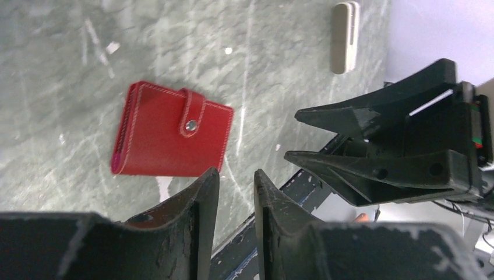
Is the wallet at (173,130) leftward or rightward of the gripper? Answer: left
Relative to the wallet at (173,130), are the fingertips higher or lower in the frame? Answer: lower
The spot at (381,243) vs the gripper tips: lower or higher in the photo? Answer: lower
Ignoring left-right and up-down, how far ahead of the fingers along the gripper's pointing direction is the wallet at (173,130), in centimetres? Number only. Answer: 6
